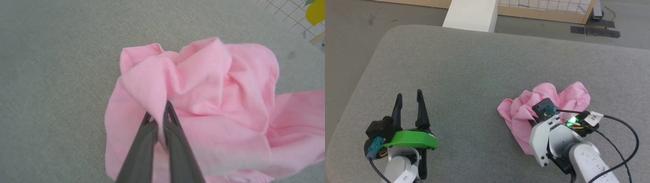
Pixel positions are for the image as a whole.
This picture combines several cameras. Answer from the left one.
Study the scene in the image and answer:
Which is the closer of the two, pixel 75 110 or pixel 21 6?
pixel 75 110

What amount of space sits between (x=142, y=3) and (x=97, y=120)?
0.179 metres

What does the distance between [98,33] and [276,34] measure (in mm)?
269

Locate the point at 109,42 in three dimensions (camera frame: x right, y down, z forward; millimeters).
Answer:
(-69, -66, 183)

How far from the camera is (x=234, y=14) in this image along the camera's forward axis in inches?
8.90

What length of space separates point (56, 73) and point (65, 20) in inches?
3.18

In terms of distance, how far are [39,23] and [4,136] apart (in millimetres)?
155

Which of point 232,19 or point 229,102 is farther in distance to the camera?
point 232,19

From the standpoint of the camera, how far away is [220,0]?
0.233 meters

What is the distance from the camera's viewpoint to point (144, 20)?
19.8 centimetres

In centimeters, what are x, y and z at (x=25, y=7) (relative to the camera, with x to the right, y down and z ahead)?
(-20.6, -12.7, 19.1)

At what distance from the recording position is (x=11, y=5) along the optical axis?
0.629 ft

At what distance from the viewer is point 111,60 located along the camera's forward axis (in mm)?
176

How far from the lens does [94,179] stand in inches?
5.57

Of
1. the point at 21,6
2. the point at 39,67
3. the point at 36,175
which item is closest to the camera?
the point at 36,175

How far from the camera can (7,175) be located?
0.452 ft

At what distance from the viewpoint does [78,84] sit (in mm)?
166

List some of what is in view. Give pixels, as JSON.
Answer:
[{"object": "garment", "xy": [215, 102]}]
